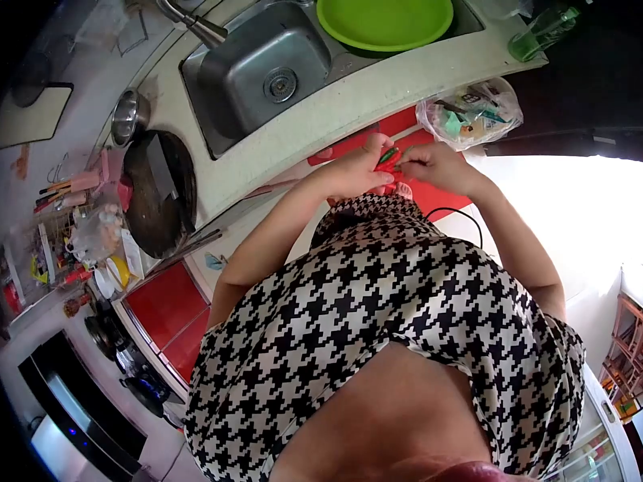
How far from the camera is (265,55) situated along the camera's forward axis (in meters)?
0.590

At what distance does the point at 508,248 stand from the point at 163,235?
758 mm

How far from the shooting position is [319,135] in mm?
465

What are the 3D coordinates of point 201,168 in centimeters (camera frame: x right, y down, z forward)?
(-30.5, -18.1, 54.8)

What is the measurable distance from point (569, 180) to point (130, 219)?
2.560 meters

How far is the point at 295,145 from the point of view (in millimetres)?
481

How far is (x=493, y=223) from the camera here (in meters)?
0.263

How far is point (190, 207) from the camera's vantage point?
0.553 metres

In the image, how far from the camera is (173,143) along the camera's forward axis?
20.20 inches

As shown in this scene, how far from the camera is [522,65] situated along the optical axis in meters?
0.292

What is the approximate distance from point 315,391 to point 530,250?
1.004 feet

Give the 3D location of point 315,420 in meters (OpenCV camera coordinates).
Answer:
(-0.008, 0.123, 0.137)

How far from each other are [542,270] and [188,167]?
0.728 metres

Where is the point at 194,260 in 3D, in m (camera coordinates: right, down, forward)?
(-0.877, 0.131, 1.523)

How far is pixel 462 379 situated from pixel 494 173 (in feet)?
5.964

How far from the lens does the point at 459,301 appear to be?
0.169 metres

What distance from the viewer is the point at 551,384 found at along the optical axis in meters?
0.099
